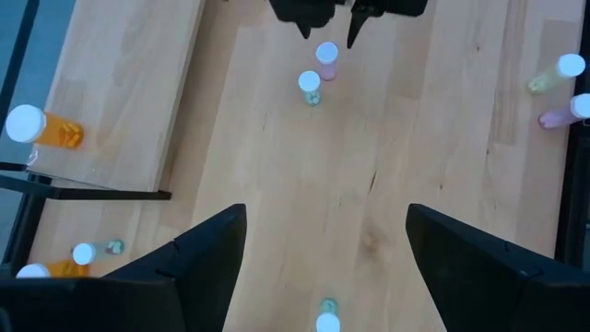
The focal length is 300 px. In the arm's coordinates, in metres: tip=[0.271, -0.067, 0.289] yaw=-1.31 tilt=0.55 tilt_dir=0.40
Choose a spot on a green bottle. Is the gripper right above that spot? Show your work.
Green bottle: pixel (311, 86)
Where the gripper would land: (324, 225)
Error right in the image ≈ -0.014 m
Error up in the image ≈ 0.169 m
Image right, in the arm's axes = (cos(yaw), sin(yaw)) = (cos(-1.31), sin(-1.31)) = (0.258, -0.966)
Image up, in the arm's axes = (-sin(yaw), cos(yaw)) = (0.966, 0.258)
Move = error right × image right + error up × image up = -0.014 × (0.258, -0.966) + 0.169 × (0.966, 0.258) = (0.160, 0.057) m
Goal = tip + move = (0.271, -0.067) + (0.160, 0.057) = (0.431, -0.010) m
Length of the move = √(0.160² + 0.057²) = 0.170 m
Lined up (within 0.02 m)? 0.170 ≥ 0.02, so no
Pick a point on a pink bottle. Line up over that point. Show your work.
Pink bottle: pixel (326, 59)
Where the gripper would land: (324, 225)
Error right in the image ≈ 0.006 m
Error up in the image ≈ 0.203 m
Image right, in the arm's axes = (cos(yaw), sin(yaw)) = (cos(-1.31), sin(-1.31)) = (0.258, -0.966)
Image up, in the arm's axes = (-sin(yaw), cos(yaw)) = (0.966, 0.258)
Move = error right × image right + error up × image up = 0.006 × (0.258, -0.966) + 0.203 × (0.966, 0.258) = (0.198, 0.047) m
Goal = tip + move = (0.271, -0.067) + (0.198, 0.047) = (0.469, -0.020) m
Length of the move = √(0.198² + 0.047²) = 0.204 m
Lined up to begin with (within 0.02 m)? 0.204 ≥ 0.02, so no
